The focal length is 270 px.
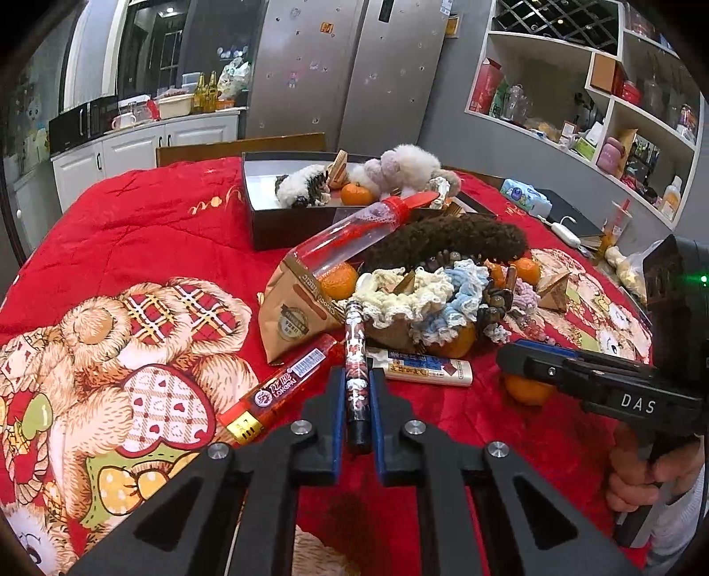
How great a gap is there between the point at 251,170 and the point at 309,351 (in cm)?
34.4

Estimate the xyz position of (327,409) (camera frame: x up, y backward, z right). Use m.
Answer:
(-0.038, -0.090, -0.010)

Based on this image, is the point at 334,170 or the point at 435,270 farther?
the point at 334,170

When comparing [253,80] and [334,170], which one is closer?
[334,170]

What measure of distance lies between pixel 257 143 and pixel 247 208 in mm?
594

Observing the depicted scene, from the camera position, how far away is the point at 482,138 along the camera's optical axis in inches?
40.42

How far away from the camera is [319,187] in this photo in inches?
11.91

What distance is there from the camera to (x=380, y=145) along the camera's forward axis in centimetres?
130.2

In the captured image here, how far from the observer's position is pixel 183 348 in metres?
0.146

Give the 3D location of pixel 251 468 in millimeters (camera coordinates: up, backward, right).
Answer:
(-47, -63, -29)

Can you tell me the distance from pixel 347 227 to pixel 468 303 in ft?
0.316

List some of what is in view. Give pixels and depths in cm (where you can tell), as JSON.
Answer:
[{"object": "dark window", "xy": [154, 49]}, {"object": "tall steel fridge", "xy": [349, 71], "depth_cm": 95.1}, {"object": "grey wall", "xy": [461, 119], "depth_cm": 109.9}, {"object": "white cabinet counter", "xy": [146, 142], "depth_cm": 105.6}]

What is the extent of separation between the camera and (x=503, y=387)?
16.8cm

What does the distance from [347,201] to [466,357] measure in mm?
225

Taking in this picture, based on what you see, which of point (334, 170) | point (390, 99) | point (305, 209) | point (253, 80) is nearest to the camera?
point (305, 209)

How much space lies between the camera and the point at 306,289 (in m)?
0.162

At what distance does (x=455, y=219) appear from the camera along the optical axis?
0.604 ft

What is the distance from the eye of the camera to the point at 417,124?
127.1cm
